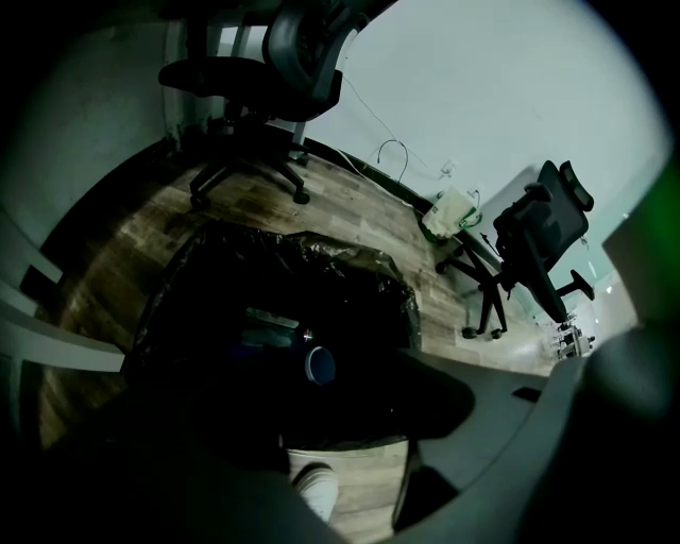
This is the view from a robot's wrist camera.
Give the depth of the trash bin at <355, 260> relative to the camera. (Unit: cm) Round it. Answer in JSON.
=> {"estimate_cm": 18}
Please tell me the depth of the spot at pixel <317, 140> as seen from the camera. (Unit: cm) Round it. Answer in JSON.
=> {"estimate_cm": 82}
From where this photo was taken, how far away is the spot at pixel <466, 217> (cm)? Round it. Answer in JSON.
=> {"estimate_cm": 69}
